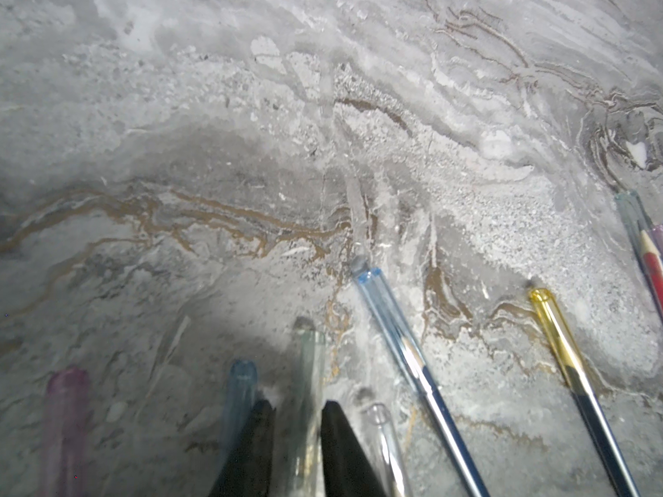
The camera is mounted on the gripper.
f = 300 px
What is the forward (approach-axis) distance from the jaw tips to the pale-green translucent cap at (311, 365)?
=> about 0.6 inches
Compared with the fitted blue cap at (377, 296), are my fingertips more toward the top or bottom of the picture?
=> bottom
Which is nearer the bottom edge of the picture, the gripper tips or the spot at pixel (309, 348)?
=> the gripper tips
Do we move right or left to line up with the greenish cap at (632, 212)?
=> right
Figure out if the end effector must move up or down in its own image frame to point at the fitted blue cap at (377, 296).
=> up
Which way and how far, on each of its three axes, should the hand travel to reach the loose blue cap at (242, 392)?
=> left 0.7 inches; up 0.3 inches; forward 0.2 inches
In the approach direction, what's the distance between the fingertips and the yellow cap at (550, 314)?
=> about 1.9 inches
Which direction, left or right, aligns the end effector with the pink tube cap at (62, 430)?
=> left
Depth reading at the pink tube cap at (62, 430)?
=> about 3.2 inches
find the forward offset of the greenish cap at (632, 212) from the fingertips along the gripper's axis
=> about 4.1 inches
